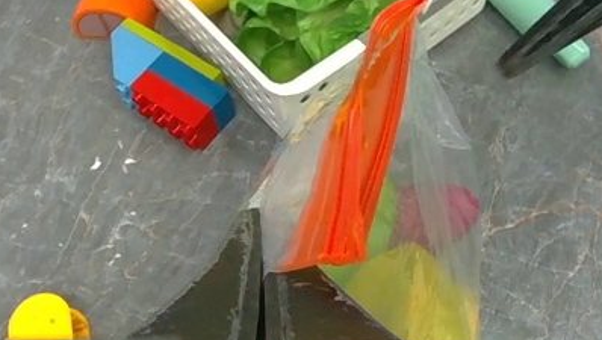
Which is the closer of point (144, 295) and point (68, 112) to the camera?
point (144, 295)

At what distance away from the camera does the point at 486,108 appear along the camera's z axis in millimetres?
469

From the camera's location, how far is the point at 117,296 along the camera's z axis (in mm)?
423

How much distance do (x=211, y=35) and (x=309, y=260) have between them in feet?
1.112

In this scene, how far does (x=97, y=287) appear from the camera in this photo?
1.401 ft

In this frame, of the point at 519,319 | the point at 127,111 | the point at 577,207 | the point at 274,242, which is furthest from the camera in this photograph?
the point at 127,111

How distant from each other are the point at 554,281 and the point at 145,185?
0.903ft

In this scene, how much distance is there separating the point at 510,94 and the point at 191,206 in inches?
9.45

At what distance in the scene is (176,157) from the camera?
18.46 inches

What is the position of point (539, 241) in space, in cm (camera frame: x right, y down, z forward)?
(14.9, 4.4, 42.0)

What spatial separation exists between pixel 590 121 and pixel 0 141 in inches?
16.93

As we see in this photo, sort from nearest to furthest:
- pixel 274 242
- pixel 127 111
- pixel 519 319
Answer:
pixel 274 242, pixel 519 319, pixel 127 111

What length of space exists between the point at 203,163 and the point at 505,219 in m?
0.208

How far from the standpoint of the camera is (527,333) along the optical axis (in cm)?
39.4

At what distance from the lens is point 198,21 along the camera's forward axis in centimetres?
42.0

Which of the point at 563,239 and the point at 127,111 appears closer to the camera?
the point at 563,239

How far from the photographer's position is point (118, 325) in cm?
41.3

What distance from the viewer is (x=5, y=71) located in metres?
0.520

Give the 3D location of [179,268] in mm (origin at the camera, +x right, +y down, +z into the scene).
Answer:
(-80, 64, 429)

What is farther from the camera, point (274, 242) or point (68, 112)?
point (68, 112)

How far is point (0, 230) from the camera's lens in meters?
0.452

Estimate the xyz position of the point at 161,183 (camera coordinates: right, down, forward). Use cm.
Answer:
(-9.9, 0.9, 46.0)

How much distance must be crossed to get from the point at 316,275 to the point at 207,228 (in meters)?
0.343
